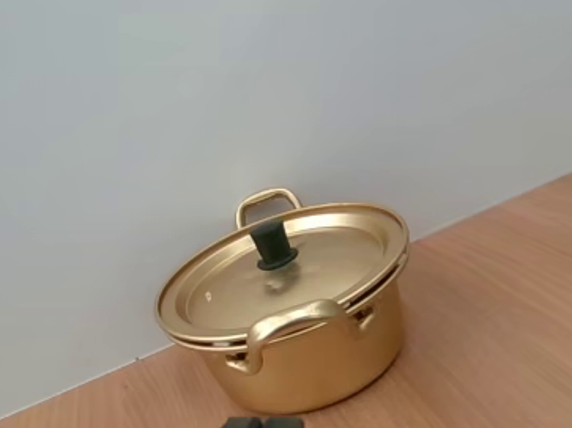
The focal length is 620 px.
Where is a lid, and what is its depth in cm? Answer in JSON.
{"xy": [304, 255], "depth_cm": 39.1}
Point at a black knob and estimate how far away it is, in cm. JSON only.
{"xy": [268, 235], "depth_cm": 37.8}
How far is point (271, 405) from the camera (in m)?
0.367
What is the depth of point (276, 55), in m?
0.447
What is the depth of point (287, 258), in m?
0.385
